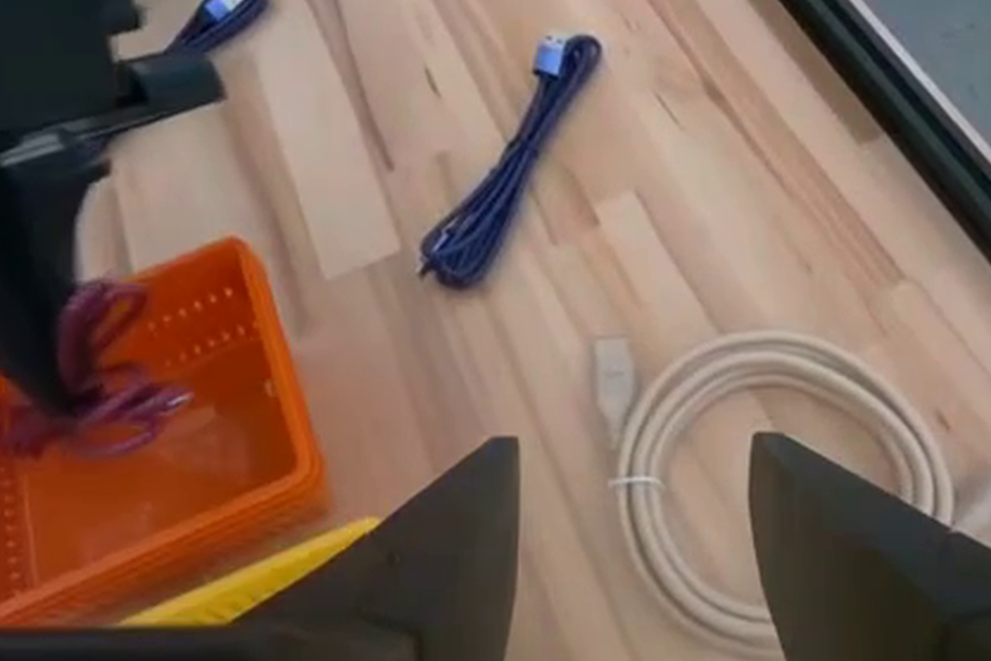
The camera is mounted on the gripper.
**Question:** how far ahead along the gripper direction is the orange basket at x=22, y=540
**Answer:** 176 millimetres.

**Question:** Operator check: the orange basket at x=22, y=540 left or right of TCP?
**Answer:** Left.

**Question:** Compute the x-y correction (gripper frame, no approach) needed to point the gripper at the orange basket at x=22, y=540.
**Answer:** Left: 242 millimetres; down: 139 millimetres.

